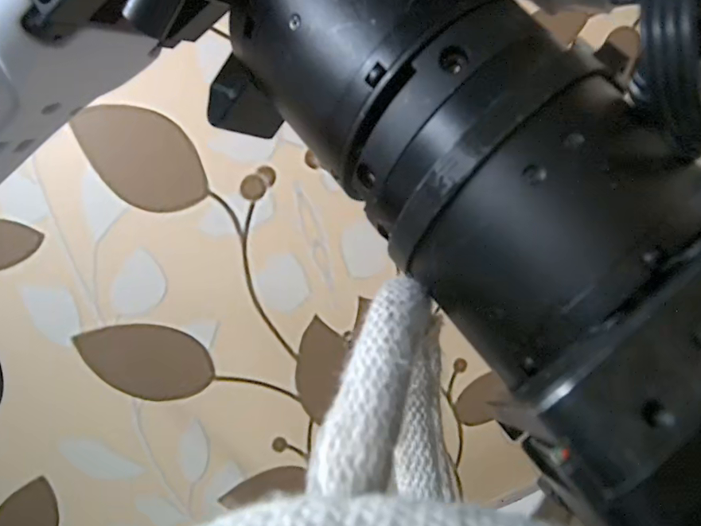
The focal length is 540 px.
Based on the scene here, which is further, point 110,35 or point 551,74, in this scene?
point 110,35

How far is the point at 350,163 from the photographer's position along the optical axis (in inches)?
4.53

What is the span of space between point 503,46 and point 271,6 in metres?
0.052

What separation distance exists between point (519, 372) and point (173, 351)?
548 millimetres

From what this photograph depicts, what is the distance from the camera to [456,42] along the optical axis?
103 millimetres

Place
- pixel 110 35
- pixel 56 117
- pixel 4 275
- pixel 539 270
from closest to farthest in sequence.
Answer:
pixel 539 270, pixel 110 35, pixel 56 117, pixel 4 275

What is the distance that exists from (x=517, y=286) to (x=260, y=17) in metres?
0.079

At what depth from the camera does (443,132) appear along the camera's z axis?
3.95 inches

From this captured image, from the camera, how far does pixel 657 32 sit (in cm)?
8.6

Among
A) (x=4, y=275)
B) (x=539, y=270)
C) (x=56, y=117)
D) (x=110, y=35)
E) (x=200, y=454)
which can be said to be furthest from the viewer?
(x=200, y=454)

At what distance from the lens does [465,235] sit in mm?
100

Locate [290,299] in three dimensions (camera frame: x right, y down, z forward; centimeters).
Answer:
(-6.8, 3.8, 60.7)

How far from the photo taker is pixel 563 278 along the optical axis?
3.58 inches

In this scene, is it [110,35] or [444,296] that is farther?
[110,35]

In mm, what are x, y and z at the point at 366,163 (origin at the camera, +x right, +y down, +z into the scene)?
(3, -19, 111)

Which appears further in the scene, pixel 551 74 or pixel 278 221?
pixel 278 221

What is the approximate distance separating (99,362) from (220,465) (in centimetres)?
17.5

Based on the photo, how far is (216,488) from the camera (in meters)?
0.625

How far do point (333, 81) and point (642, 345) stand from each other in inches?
2.97

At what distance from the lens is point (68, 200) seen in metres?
0.557

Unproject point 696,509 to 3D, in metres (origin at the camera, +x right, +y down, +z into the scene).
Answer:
(0.040, 0.027, 0.063)

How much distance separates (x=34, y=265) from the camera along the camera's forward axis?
1.840 ft
